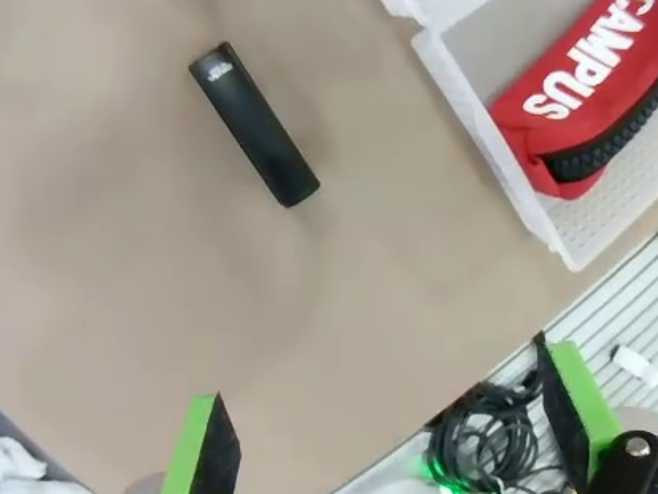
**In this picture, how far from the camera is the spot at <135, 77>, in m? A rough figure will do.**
Maybe 0.37 m.

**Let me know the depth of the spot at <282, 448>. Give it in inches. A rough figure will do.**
That's 19 in.

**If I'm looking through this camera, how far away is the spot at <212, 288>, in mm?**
Roughly 426 mm from the viewpoint.

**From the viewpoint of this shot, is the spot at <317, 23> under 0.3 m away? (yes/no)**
No.

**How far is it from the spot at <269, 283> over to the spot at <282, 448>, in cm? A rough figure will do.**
About 16 cm apart.

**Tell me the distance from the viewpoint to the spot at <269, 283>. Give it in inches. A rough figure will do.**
It's 17 in away.

